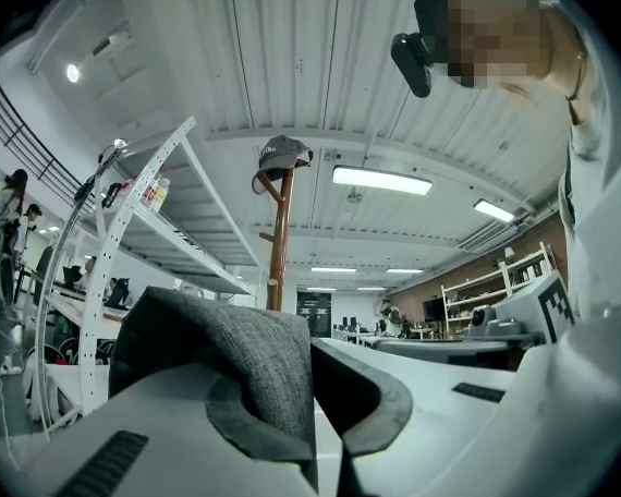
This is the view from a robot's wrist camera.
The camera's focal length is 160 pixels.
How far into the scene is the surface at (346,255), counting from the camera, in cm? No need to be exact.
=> roughly 423cm
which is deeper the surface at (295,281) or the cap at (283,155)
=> the surface at (295,281)
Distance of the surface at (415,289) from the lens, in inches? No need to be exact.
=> roughly 197in
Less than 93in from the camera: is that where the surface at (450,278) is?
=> no
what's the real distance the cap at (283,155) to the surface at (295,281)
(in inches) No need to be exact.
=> roughly 183in
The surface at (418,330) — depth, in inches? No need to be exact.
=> roughly 182in
